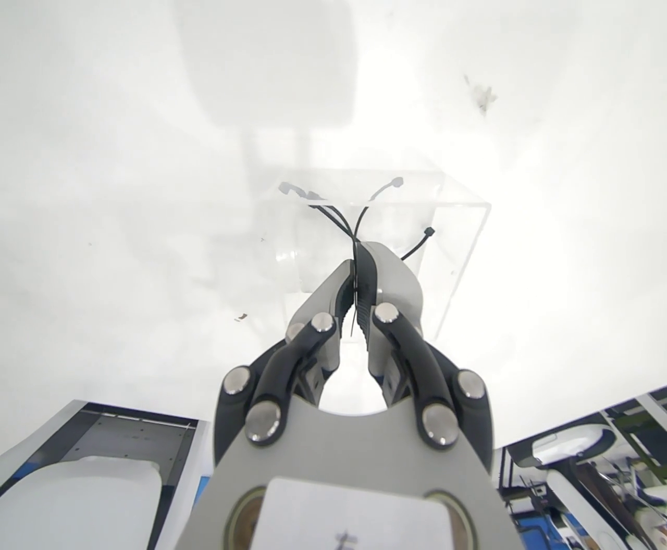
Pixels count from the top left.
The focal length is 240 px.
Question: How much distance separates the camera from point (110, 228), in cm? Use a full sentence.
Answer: Point (110, 228) has a depth from the camera of 13.2 centimeters.

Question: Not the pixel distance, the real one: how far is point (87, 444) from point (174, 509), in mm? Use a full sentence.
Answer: The distance from point (87, 444) to point (174, 509) is 299 millimeters.

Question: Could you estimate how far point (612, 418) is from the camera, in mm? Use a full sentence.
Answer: From where the picture was taken, point (612, 418) is about 1713 millimeters away.

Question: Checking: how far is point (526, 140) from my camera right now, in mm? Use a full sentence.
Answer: The distance between the lens and point (526, 140) is 122 millimeters.

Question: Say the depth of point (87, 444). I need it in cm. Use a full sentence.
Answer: Point (87, 444) has a depth from the camera of 43.8 centimeters.

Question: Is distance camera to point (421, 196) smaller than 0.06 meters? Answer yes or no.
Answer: no

